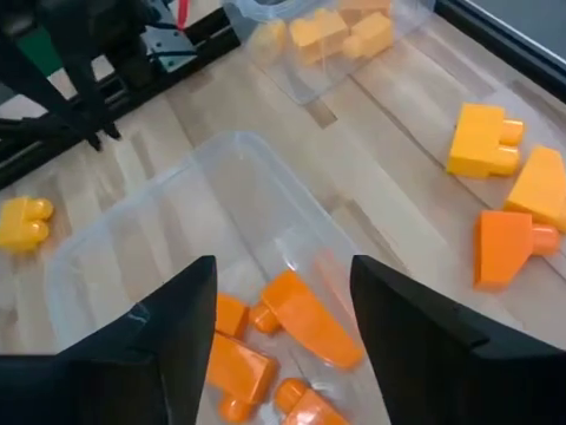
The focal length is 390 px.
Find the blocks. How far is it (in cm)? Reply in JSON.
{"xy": [282, 321], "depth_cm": 32.9}
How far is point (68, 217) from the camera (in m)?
0.494
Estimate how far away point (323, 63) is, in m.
0.444
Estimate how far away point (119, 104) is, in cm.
53.9
